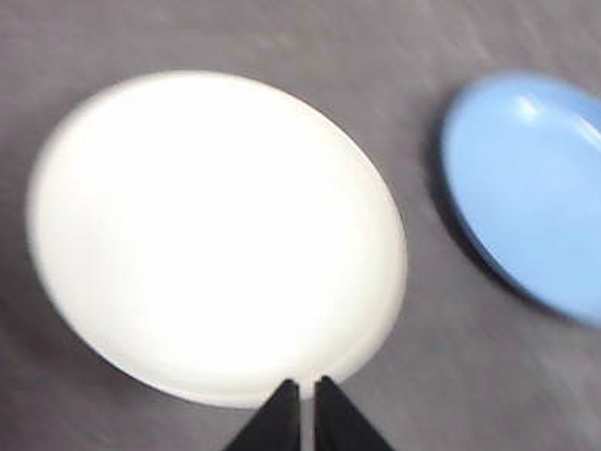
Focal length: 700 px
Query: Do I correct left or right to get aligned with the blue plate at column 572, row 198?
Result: right
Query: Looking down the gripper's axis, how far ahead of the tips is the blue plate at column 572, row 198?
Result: 15.1 inches
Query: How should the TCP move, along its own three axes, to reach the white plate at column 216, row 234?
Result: 2.1 inches left, then 2.8 inches down, then 10.6 inches forward
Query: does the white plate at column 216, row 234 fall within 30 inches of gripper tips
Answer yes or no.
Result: yes
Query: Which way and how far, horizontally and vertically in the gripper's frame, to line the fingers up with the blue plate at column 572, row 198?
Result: 7.5 inches right, then 3.4 inches down
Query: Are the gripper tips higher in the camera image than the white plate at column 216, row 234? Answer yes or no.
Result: no
